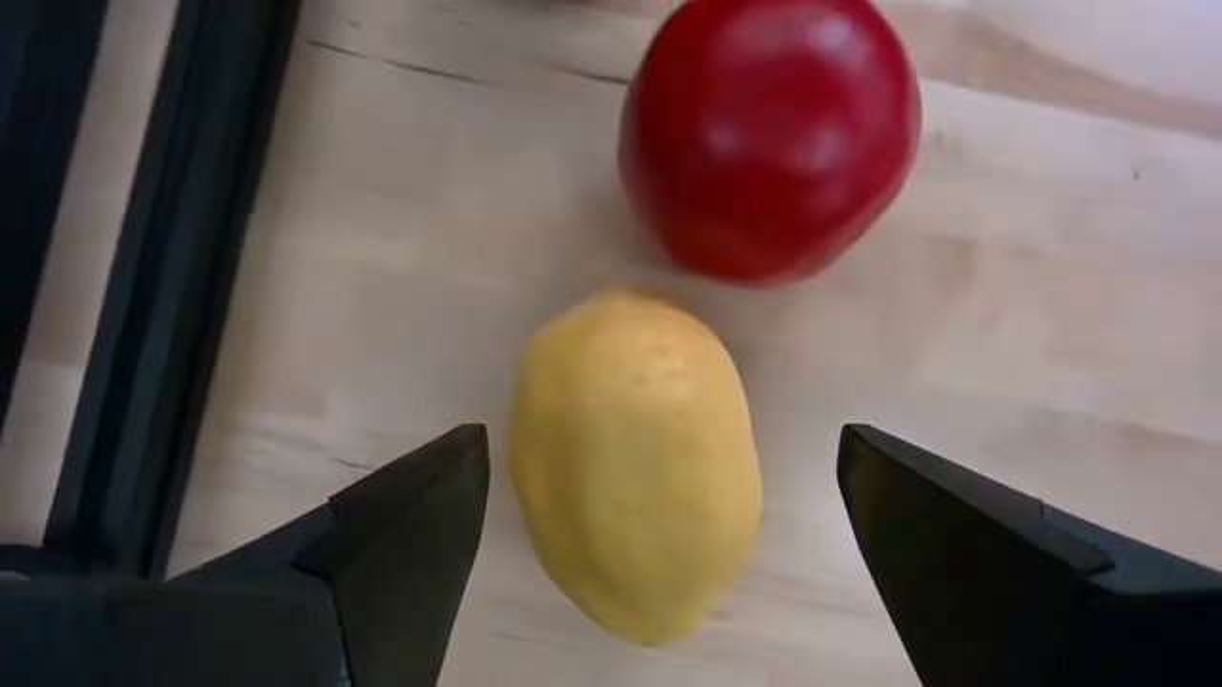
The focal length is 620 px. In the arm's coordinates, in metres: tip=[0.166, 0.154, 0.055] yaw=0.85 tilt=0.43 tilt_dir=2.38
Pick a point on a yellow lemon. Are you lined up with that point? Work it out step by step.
Yellow lemon: pixel (636, 458)
Where the gripper would land: (663, 449)
Error right in the picture: about -0.005 m
Error up in the picture: about -0.002 m
Picture right, in the arm's axes = (cos(yaw), sin(yaw)) = (cos(0.85), sin(0.85)) = (0.660, 0.751)
Picture up, in the arm's axes = (-sin(yaw), cos(yaw)) = (-0.751, 0.660)
Move = error right * picture right + error up * picture up = -0.005 * (0.660, 0.751) + (-0.002) * (-0.751, 0.660) = (-0.002, -0.005) m
Goal = tip + move = (0.166, 0.154) + (-0.002, -0.005) = (0.164, 0.149) m
Distance to move = sqrt((-0.002)^2 + (-0.005)^2) = 0.005 m
Lined up (within 0.02 m)? 0.005 < 0.02, so yes
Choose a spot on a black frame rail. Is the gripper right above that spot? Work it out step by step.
Black frame rail: pixel (172, 287)
Where the gripper would land: (663, 449)
Error right in the picture: about -0.130 m
Error up in the picture: about 0.042 m
Picture right, in the arm's axes = (cos(yaw), sin(yaw)) = (cos(0.85), sin(0.85)) = (0.660, 0.751)
Picture up, in the arm's axes = (-sin(yaw), cos(yaw)) = (-0.751, 0.660)
Move = error right * picture right + error up * picture up = -0.130 * (0.660, 0.751) + 0.042 * (-0.751, 0.660) = (-0.117, -0.070) m
Goal = tip + move = (0.166, 0.154) + (-0.117, -0.070) = (0.049, 0.084) m
Distance to move = sqrt((-0.117)^2 + (-0.070)^2) = 0.136 m
Lined up (within 0.02 m)? 0.136 >= 0.02, so no
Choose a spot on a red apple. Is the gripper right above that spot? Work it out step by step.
Red apple: pixel (768, 132)
Where the gripper would land: (663, 449)
Error right in the picture: about 0.021 m
Error up in the picture: about 0.064 m
Picture right, in the arm's axes = (cos(yaw), sin(yaw)) = (cos(0.85), sin(0.85)) = (0.660, 0.751)
Picture up, in the arm's axes = (-sin(yaw), cos(yaw)) = (-0.751, 0.660)
Move = error right * picture right + error up * picture up = 0.021 * (0.660, 0.751) + 0.064 * (-0.751, 0.660) = (-0.034, 0.058) m
Goal = tip + move = (0.166, 0.154) + (-0.034, 0.058) = (0.132, 0.212) m
Distance to move = sqrt((-0.034)^2 + 0.058^2) = 0.067 m
Lined up (within 0.02 m)? 0.067 >= 0.02, so no
